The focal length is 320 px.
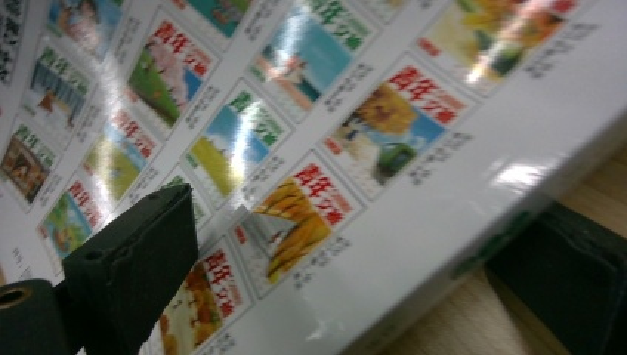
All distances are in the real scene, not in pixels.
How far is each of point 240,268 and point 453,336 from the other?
0.066 m

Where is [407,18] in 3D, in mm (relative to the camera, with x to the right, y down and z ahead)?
(28, -47, 95)

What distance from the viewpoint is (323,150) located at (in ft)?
0.270

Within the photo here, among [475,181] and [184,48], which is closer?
[475,181]

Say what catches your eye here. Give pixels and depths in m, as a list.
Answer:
- glossy cover (296, 111): 0.096 m

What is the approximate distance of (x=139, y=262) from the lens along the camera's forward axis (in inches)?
2.50

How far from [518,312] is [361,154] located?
0.219ft

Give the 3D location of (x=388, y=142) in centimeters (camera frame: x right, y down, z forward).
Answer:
(1.9, -0.9, 8.3)

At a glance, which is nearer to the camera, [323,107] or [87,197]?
[323,107]

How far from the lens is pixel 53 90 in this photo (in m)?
0.157

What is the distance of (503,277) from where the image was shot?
79mm

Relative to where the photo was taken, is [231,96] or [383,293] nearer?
[383,293]

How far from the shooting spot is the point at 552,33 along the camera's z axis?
0.077 meters

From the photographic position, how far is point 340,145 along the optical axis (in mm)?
83

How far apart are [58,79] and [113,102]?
0.171 ft

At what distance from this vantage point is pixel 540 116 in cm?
7.4

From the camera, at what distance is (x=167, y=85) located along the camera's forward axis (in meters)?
0.118
